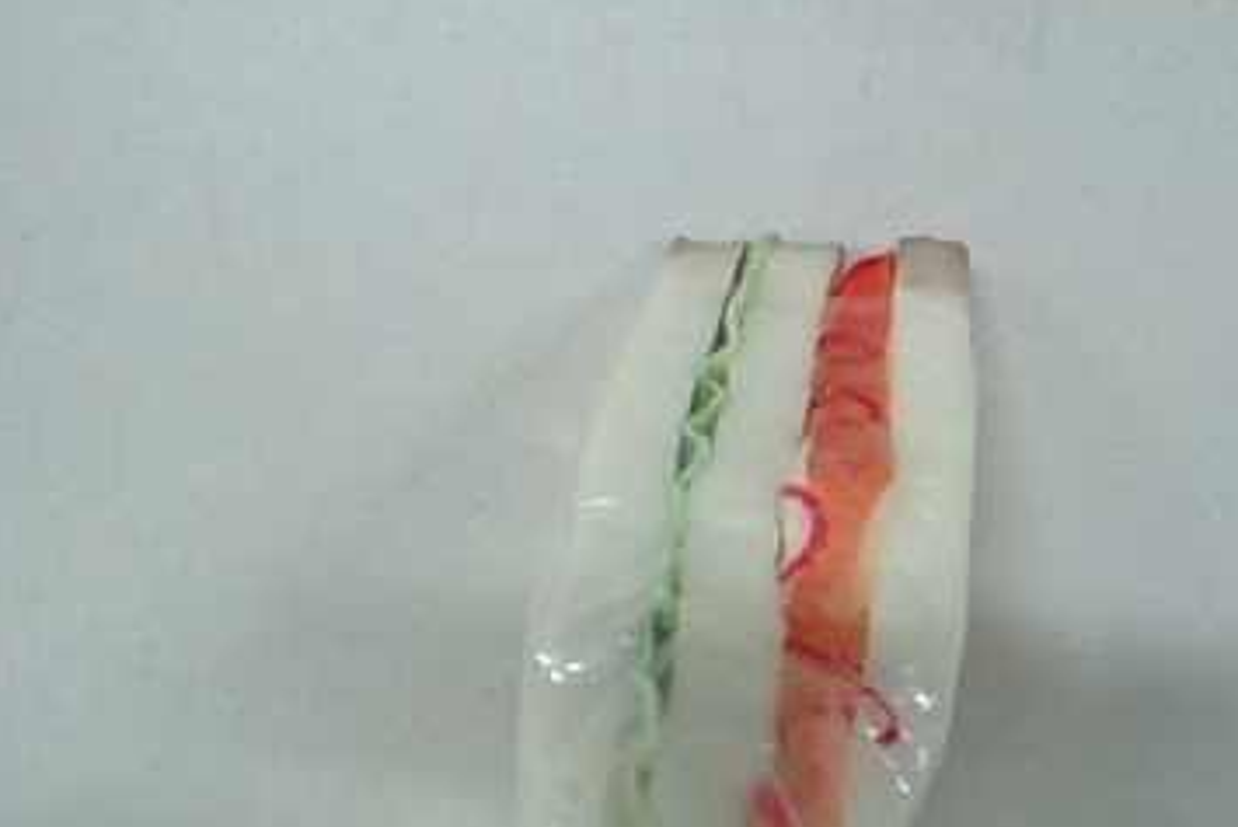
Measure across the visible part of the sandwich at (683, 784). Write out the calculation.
True span ~ 4.1 cm
Edge pixels: (519, 759), (915, 820)
Apparent span = sqrt((915 - 519)**2 + (820 - 759)**2) = 401 px
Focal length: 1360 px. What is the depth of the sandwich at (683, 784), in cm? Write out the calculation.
Distance = focal length * true span / apparent span = 1360 * 4.1 / 401 = 13.9 cm
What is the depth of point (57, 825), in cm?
21.9
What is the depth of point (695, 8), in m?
0.209
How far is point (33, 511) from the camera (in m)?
0.212
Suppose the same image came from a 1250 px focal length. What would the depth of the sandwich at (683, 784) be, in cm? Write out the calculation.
Distance = focal length * true span / apparent span = 1250 * 4.1 / 401 = 12.8 cm
